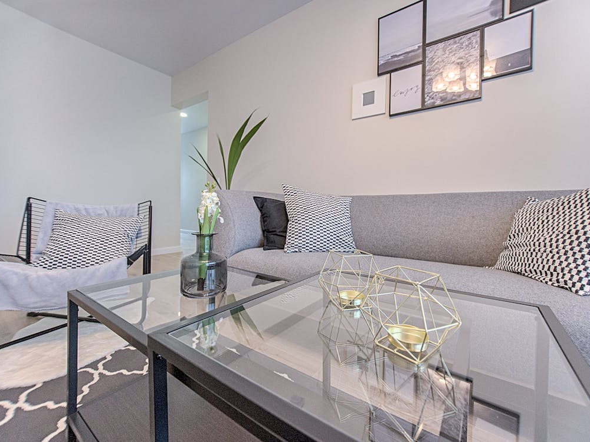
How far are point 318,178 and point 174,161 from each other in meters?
2.57

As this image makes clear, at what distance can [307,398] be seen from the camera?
354 mm

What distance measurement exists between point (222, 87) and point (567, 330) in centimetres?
340

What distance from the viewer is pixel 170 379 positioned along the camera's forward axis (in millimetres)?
848

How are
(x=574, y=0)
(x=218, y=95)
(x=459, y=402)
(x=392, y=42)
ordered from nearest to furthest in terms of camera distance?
(x=459, y=402)
(x=574, y=0)
(x=392, y=42)
(x=218, y=95)

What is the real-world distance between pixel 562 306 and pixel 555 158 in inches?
39.8

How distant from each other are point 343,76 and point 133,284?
2010 millimetres

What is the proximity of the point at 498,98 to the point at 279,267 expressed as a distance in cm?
156

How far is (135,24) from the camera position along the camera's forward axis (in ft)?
9.14

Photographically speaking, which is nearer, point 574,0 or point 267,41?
point 574,0

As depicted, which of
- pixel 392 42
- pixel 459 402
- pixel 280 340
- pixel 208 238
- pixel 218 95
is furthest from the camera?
pixel 218 95

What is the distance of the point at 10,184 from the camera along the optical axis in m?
2.71

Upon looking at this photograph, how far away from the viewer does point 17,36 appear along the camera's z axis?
271cm

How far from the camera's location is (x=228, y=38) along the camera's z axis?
9.62 feet

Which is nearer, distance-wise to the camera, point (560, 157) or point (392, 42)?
point (560, 157)

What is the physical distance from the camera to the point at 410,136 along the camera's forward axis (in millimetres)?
1780

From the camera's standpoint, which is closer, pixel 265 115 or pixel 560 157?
pixel 560 157

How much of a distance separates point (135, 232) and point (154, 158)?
227cm

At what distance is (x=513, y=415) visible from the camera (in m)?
0.38

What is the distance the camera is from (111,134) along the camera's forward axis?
3355 mm

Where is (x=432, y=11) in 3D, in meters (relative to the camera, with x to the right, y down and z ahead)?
(0.88, -1.34, 1.68)

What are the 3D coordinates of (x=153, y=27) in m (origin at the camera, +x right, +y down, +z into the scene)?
(-1.42, -1.97, 2.81)

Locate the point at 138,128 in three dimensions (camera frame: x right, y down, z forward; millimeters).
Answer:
(-2002, -1195, 3566)
